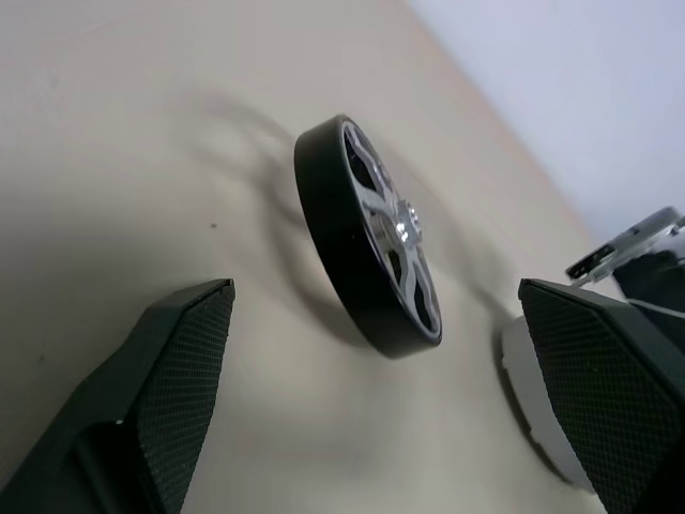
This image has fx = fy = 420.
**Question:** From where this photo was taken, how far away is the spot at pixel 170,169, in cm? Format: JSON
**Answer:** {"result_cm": 12.0}

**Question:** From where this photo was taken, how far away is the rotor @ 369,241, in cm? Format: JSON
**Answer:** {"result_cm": 10.2}

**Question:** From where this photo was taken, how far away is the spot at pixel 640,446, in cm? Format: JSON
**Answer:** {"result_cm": 6.2}

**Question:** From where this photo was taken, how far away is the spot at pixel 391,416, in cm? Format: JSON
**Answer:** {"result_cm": 13.3}

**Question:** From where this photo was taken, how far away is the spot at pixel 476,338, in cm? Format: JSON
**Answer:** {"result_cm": 21.5}

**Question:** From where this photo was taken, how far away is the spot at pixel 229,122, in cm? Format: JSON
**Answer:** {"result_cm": 15.0}

